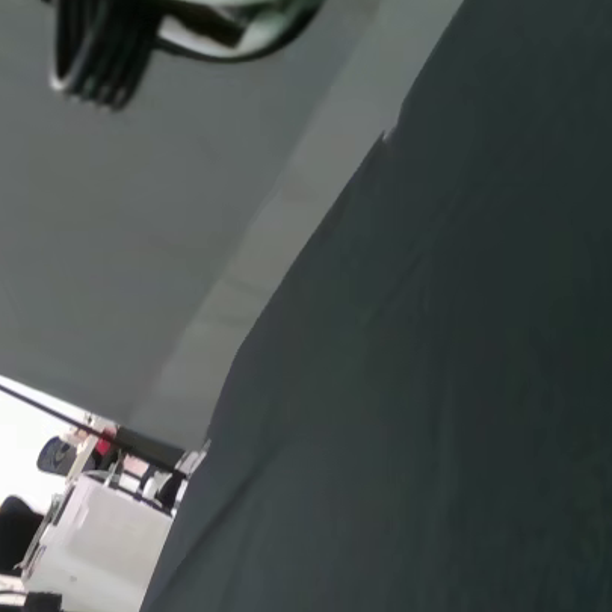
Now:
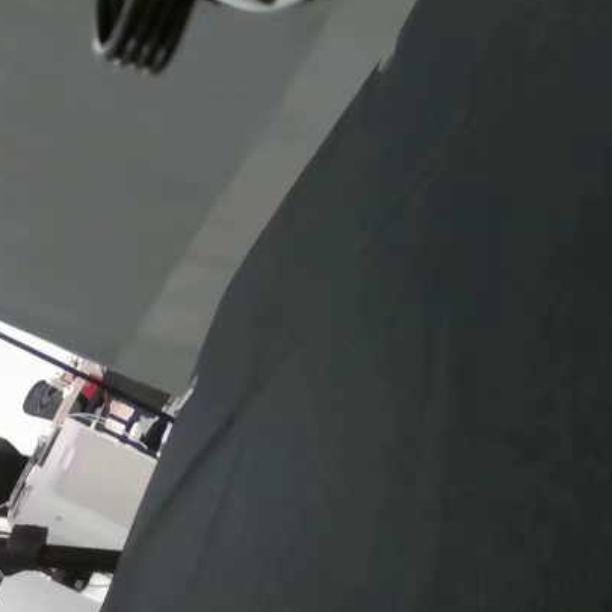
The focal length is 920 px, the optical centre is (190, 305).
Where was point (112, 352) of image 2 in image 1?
[126, 410]
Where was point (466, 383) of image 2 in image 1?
[465, 467]
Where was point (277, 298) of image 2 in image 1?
[286, 366]
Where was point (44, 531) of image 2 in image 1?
[59, 598]
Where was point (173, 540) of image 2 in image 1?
[186, 611]
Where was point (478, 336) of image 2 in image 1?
[476, 420]
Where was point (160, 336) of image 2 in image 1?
[173, 393]
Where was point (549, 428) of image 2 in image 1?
[543, 518]
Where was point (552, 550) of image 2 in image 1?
out of view
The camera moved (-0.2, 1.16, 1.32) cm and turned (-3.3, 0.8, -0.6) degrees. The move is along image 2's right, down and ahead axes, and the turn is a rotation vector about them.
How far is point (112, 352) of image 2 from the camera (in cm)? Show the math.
Match in image 1: (126, 410)
Lens distortion: small
Without the rotation = (126, 410) rotated by (3.3, -0.8, 0.6) degrees = (113, 356)
Shift in y = 356 − 352 = 4 px, too small to triangulate
Estimated depth ≈ 242.6 cm
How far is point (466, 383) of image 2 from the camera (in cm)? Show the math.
Match in image 1: (465, 467)
Lens distortion: small
Without the rotation = (465, 467) rotated by (3.3, -0.8, 0.6) degrees = (447, 415)
Shift in y = 415 − 383 = 32 px
Pixels from centre = 415 − 305 = 110 px
Depth = (focal length × move down − pixels from centre × move ahead) / shift = (920 × 1.16 − 110 × 1.32) / 32 = (1067.2 − 145.2) / 32 = 922 / 32 = 28.8 cm
